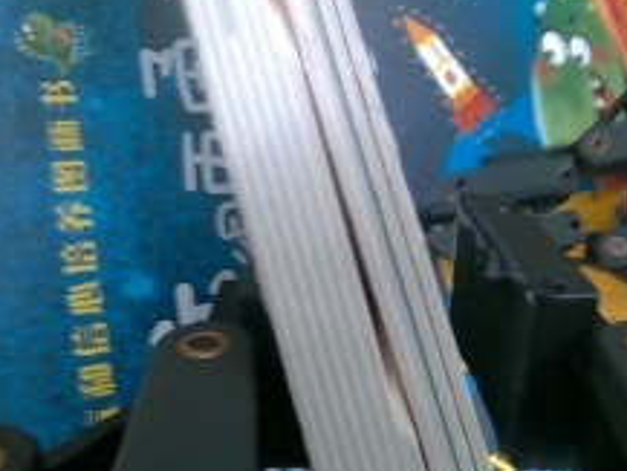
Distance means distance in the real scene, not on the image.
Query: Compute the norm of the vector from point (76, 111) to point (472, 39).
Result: 12.6 cm
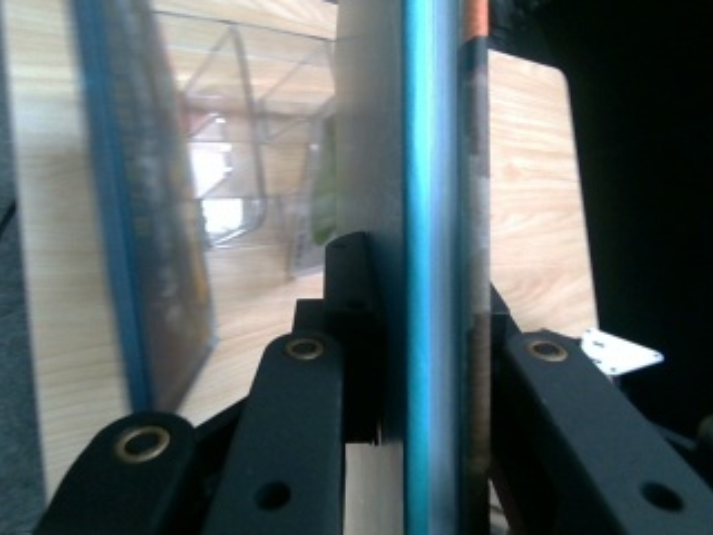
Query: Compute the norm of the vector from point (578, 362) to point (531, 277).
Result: 69.3 cm
